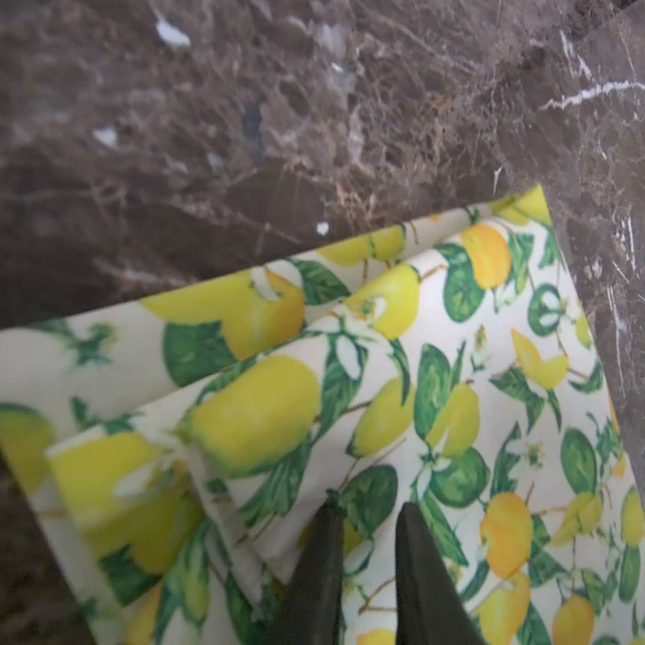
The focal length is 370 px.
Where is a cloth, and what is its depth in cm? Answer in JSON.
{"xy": [378, 371], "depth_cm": 9.8}
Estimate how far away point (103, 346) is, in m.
0.07
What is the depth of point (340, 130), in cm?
11.9
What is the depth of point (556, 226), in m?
0.20
